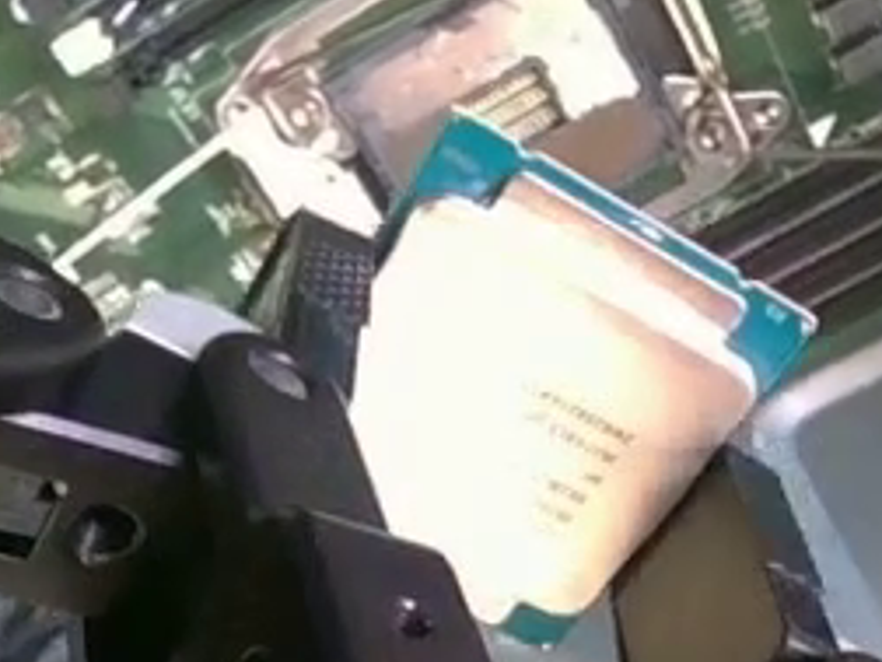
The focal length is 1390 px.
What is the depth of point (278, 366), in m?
0.11
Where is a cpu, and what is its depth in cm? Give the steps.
Position in the image: (565, 390)
Endpoints: (369, 300), (684, 490)
Size in pixels = sqrt((684 - 369)^2 + (490 - 300)^2) = 368 px
Real size ≈ 4.0 cm
Depth = focal length * real size / size in pixels = 1390 * 4.0 / 368 = 15.1 cm
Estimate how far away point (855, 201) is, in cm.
29.9
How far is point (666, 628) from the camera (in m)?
0.15
